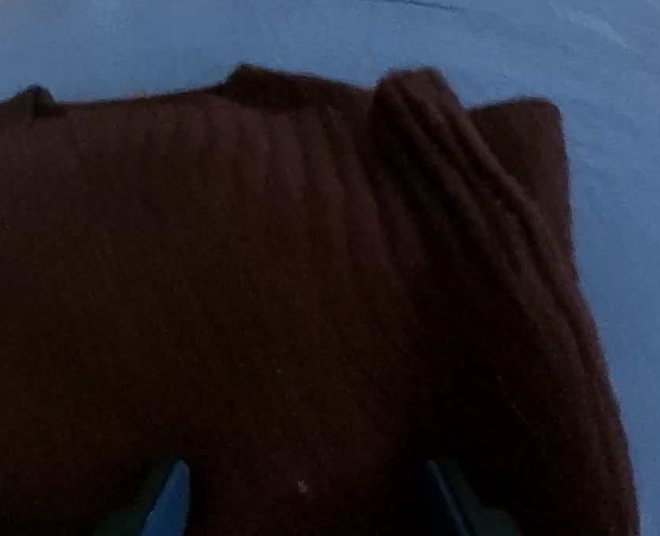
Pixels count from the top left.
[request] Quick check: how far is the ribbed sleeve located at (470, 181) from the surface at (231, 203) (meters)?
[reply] 0.077 meters
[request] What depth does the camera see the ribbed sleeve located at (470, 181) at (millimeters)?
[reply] 143 millimeters
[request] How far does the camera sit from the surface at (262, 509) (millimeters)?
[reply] 105 millimeters
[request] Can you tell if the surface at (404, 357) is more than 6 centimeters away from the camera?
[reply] yes
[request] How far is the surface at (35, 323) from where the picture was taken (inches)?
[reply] 5.1 inches
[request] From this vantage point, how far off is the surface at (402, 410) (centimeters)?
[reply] 11.6 centimeters
